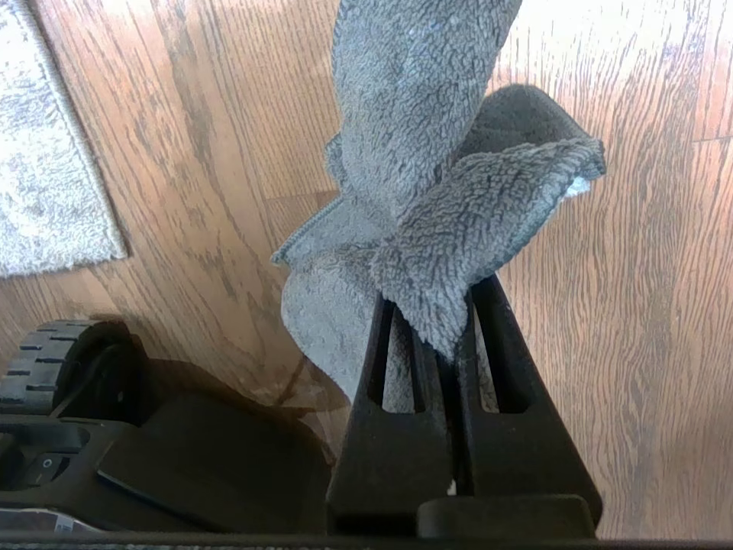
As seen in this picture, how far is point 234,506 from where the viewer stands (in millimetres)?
381

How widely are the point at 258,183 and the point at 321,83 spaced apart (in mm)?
107

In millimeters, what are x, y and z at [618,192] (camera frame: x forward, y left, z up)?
(435, -230, 76)

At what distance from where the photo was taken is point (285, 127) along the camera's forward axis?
0.429 metres

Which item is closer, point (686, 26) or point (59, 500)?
point (59, 500)

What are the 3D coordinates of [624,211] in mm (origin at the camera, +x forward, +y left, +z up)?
(442, -239, 60)

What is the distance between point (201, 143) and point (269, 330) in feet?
0.648

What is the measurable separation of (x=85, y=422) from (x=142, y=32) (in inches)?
12.13

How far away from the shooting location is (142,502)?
0.337 meters

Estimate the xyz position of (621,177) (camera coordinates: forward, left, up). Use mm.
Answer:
(429, -229, 89)

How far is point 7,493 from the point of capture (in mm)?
313

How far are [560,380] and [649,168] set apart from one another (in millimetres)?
242

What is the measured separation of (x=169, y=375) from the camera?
0.561 m

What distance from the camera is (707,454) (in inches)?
22.20

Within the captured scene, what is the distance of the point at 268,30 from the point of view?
0.395m

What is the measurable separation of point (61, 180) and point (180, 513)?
307mm

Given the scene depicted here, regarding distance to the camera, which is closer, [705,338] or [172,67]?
[172,67]

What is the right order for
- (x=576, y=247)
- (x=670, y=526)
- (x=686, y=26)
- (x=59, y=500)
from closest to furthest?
(x=59, y=500) → (x=686, y=26) → (x=576, y=247) → (x=670, y=526)

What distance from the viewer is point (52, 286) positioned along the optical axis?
52.1 cm

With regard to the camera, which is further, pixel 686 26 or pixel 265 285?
pixel 265 285

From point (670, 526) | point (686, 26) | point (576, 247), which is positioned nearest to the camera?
point (686, 26)

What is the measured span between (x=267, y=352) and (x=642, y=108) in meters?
0.431

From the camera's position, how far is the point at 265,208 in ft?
1.520
